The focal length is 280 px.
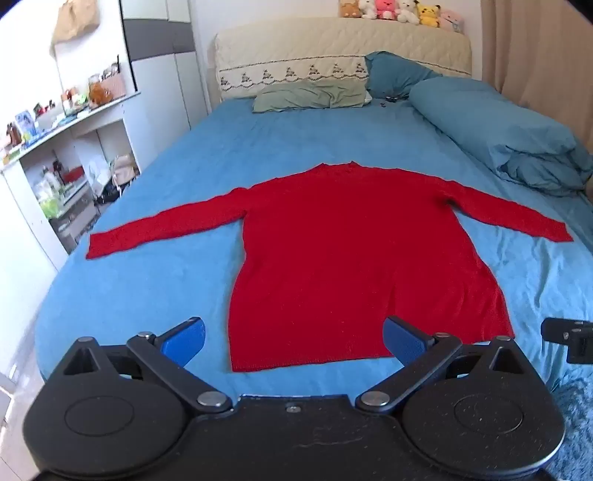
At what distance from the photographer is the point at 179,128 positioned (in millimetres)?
1383

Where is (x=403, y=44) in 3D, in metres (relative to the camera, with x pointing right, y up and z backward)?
(0.691, 1.355, -1.275)

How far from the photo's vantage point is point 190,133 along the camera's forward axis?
112.1 cm

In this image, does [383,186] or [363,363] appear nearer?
[363,363]

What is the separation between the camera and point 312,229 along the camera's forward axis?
516 mm

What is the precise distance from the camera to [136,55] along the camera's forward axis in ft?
3.000

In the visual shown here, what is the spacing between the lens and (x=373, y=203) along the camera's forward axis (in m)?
0.568

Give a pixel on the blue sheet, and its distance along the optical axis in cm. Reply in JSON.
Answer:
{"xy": [178, 167], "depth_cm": 84.0}

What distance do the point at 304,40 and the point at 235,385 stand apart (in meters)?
1.871

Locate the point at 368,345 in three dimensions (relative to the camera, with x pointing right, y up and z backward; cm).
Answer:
(9.3, -11.5, -33.2)

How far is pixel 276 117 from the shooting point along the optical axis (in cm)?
120.8

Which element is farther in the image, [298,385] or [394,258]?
[394,258]

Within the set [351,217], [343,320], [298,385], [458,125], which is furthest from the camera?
[458,125]

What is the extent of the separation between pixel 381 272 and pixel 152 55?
61.51 inches

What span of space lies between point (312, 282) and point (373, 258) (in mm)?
111

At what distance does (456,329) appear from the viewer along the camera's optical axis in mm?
330

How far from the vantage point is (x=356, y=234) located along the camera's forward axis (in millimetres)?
493

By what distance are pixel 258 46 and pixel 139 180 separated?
1.320m
